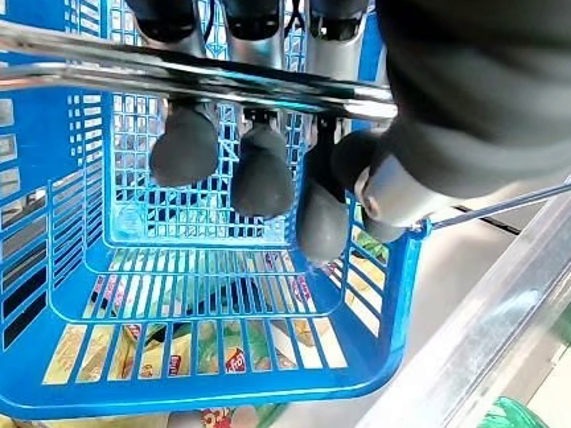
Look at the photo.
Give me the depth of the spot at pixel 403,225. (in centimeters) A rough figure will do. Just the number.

11

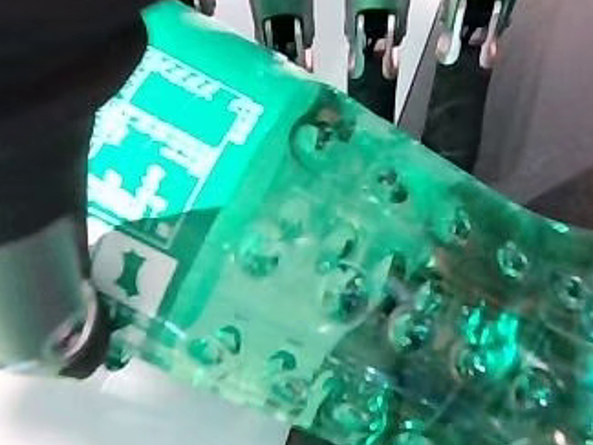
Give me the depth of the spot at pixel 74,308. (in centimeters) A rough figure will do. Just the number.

9

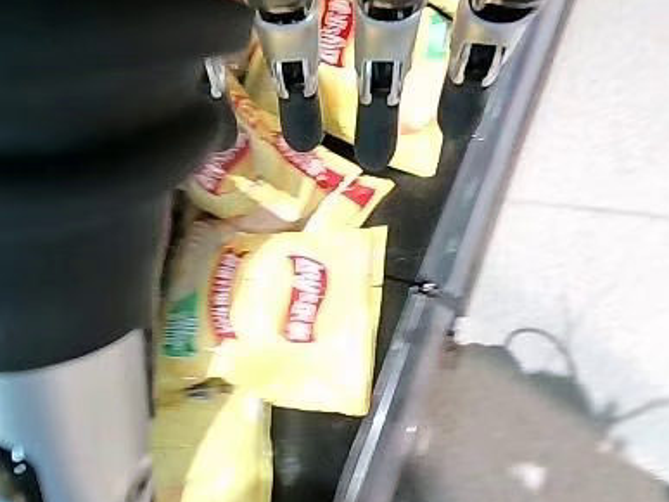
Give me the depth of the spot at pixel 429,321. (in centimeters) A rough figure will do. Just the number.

46

